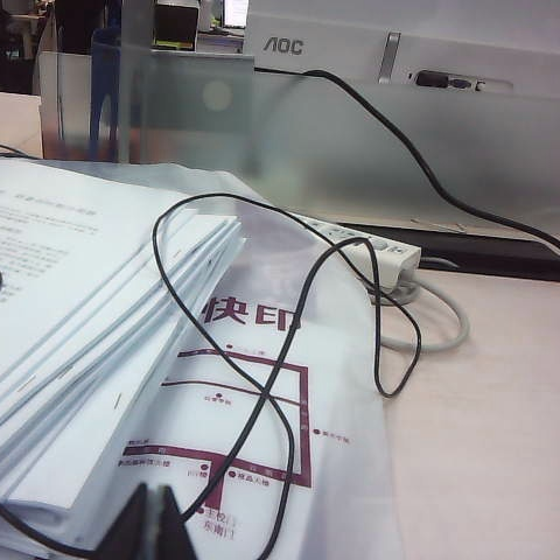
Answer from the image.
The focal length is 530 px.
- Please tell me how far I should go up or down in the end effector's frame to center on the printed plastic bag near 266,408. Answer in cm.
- Shift 13.5 cm down.
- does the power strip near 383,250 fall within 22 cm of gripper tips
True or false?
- false
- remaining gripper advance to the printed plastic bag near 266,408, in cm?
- I'd say 16.9 cm.
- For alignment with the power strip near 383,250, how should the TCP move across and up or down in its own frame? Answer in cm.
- It's 16.9 cm right and 13.3 cm down.
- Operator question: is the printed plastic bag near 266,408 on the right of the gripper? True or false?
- true
